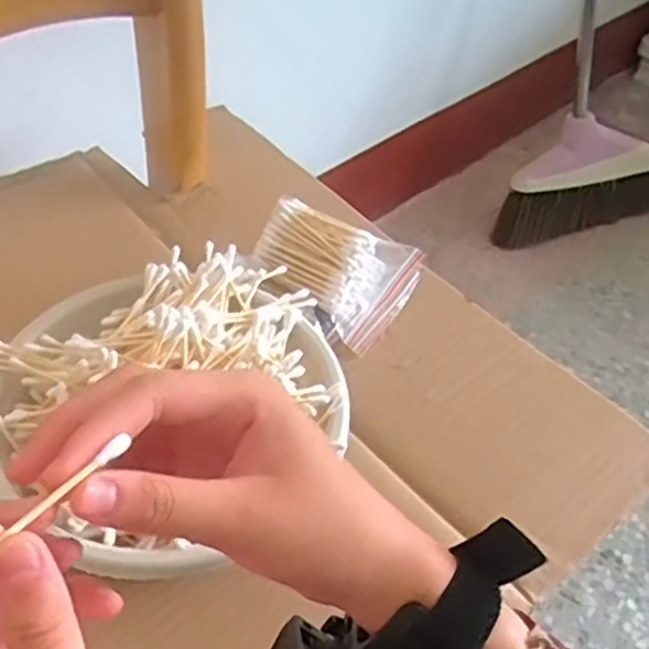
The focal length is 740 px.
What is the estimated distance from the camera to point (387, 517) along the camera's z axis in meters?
0.251

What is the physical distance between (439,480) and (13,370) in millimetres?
256

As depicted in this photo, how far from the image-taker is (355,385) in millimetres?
497

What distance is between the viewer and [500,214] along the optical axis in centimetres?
131.6

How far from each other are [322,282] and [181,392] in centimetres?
27.6

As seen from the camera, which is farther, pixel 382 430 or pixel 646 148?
pixel 646 148

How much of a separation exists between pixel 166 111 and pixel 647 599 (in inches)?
30.37

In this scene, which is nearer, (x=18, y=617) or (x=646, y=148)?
(x=18, y=617)

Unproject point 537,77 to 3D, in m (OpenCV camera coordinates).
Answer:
(0.373, -0.433, 1.326)

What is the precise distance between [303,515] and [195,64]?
16.21 inches

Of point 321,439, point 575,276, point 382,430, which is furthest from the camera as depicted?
point 575,276

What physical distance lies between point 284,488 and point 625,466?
0.306 meters

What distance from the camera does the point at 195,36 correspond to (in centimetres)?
53.0

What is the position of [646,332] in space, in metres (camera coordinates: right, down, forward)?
(0.521, 0.013, 1.210)

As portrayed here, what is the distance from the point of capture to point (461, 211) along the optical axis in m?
1.358

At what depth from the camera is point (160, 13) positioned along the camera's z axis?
519 millimetres

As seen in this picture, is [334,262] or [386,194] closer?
[334,262]

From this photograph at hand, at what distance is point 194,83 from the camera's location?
1.821ft

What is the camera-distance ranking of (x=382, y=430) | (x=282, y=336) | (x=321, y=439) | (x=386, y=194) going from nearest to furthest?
(x=321, y=439) < (x=282, y=336) < (x=382, y=430) < (x=386, y=194)

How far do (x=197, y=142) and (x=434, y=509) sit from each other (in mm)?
334

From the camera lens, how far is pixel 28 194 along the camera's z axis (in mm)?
602

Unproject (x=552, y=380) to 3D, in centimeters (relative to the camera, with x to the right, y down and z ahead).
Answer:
(15.5, 3.8, 50.7)

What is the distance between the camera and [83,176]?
2.063 ft
